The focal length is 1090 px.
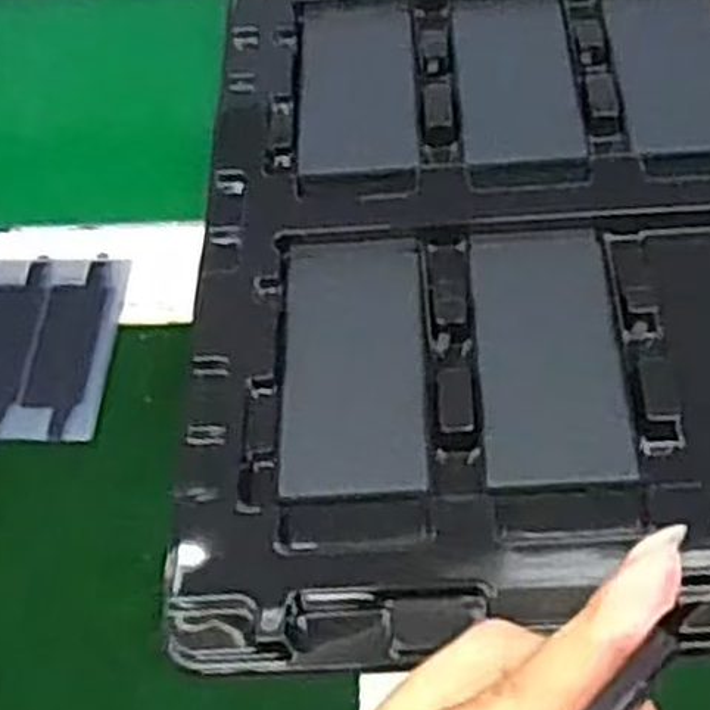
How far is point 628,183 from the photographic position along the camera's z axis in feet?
1.18

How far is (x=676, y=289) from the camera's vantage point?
338 millimetres

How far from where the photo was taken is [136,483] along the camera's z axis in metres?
0.34

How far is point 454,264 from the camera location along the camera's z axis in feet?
1.15

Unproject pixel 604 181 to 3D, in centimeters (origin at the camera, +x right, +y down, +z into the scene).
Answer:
(8.4, -5.8, 36.0)

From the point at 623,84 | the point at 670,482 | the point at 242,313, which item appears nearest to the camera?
the point at 670,482

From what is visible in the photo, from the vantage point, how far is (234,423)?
0.33 metres

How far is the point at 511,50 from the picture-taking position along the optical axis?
0.40 meters

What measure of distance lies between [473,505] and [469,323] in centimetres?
6.0

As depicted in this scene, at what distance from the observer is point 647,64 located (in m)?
0.39

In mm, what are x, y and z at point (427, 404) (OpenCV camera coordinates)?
(22, 14, 326)

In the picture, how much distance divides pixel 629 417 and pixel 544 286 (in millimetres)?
51

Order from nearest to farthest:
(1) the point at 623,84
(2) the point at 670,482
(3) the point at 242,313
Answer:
(2) the point at 670,482 < (3) the point at 242,313 < (1) the point at 623,84

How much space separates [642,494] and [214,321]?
0.459 feet

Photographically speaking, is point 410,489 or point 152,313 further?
point 152,313

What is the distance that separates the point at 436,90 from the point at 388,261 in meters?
0.08

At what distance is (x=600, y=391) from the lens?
0.33 m

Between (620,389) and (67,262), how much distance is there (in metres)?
0.19

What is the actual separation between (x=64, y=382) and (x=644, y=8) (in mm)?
255

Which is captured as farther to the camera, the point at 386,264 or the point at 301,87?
the point at 301,87

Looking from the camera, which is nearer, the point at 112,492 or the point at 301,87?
the point at 112,492

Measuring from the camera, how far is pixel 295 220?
0.36 meters

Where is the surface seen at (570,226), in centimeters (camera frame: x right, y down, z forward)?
(7.1, -4.3, 35.6)
